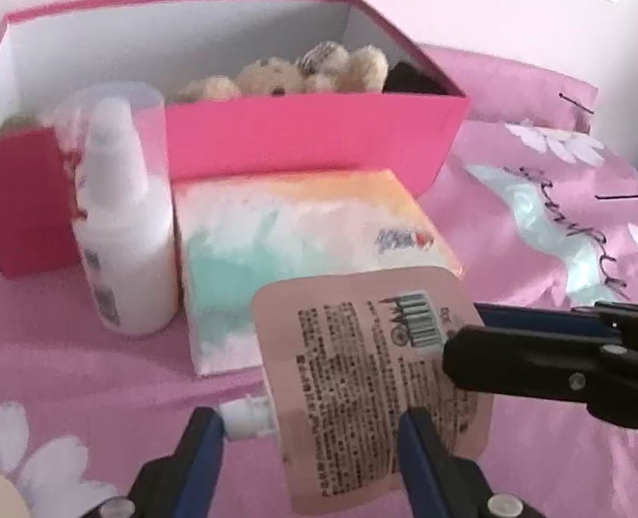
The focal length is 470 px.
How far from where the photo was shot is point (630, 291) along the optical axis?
0.312 meters

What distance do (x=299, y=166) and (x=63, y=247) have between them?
13.6cm

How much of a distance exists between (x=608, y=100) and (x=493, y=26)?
0.919 ft

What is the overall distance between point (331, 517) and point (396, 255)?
0.117 metres

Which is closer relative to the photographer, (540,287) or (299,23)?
(540,287)

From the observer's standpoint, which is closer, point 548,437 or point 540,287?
point 548,437

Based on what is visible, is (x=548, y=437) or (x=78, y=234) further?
(x=548, y=437)

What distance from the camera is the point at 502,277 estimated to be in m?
0.285

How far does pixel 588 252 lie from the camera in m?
0.313

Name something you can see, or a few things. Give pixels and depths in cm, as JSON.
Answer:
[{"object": "tissue pack", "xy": [297, 237], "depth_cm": 20.1}, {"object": "teddy bear", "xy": [268, 75], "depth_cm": 25.6}, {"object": "open pink box", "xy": [313, 139], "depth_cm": 24.2}, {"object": "white pump bottle", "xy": [122, 237], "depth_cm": 17.5}, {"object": "white cap", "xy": [245, 420], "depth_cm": 11.4}, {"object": "pink spouted pouch", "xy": [366, 380], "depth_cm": 12.2}]

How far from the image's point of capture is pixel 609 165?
1.533 feet

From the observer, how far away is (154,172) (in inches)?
6.76

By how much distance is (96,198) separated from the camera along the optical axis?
0.528 feet

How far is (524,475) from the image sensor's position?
195mm

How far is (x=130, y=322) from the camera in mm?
207

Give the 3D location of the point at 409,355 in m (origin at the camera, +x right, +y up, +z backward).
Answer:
(0.026, -0.027, -0.129)

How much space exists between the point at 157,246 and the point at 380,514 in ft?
0.483

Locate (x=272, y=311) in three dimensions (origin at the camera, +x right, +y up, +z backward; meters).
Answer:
(-0.013, -0.015, -0.133)
